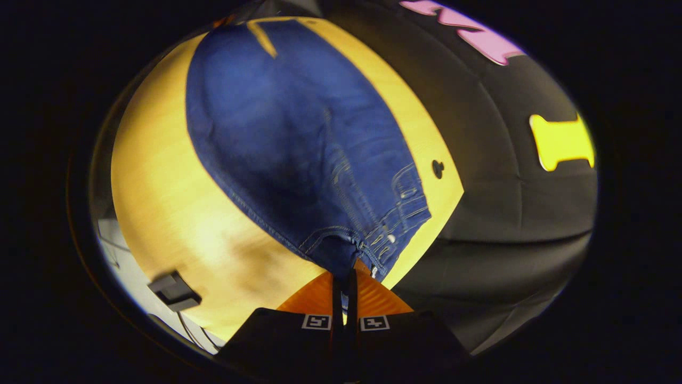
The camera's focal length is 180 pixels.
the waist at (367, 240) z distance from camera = 23.0 centimeters
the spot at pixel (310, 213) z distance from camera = 19.6 centimeters
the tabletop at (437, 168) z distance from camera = 36.4 centimeters
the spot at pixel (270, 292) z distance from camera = 16.1 centimeters
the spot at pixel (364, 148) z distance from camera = 25.2 centimeters
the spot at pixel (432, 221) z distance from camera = 33.9 centimeters
